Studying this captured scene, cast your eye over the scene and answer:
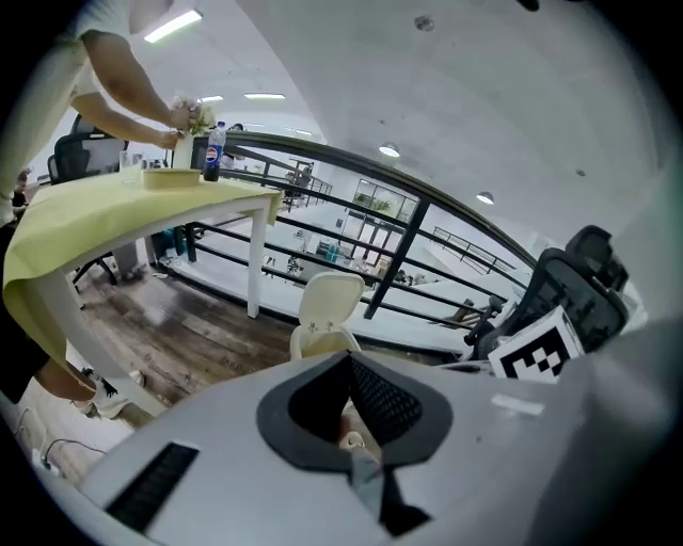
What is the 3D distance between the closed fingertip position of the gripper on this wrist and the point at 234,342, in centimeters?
92.0

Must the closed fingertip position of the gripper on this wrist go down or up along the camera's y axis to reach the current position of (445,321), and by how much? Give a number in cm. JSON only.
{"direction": "down", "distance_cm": 32.9}

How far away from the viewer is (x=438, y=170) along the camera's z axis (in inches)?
163.52

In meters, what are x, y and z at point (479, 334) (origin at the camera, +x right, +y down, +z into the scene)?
(0.824, 0.377, 0.768)

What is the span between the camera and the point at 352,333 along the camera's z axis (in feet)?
3.270

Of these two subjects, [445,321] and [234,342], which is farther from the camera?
[445,321]

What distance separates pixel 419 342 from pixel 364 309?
0.481 m

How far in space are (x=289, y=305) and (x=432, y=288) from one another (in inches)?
96.33

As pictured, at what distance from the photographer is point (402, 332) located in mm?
1104

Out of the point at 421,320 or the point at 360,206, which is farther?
the point at 421,320

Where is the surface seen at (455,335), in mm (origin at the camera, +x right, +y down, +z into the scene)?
(1015, 576, 1239)

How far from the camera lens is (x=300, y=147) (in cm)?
63.4

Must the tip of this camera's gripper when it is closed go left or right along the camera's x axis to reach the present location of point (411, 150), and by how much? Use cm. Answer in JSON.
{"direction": "right", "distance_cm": 196.5}

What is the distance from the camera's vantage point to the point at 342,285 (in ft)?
1.505

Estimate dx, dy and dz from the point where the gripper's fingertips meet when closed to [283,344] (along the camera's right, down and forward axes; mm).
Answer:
(-345, 358, 723)

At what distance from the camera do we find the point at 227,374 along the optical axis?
584mm

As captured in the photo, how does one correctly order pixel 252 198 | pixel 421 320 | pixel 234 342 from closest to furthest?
pixel 252 198, pixel 234 342, pixel 421 320

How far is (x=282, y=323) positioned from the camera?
95.2cm

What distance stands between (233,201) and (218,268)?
0.911 m

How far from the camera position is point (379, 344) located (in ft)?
3.371

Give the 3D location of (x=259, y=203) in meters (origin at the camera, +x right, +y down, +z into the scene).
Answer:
(-0.327, -0.271, 0.564)

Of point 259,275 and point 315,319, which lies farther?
point 259,275

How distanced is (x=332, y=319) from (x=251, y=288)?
0.543 meters

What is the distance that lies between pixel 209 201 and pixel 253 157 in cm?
161.7

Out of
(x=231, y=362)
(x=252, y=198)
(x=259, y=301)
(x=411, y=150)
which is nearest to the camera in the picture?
(x=252, y=198)

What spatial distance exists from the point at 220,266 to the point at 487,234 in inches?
72.47

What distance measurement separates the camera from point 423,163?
4.179 m
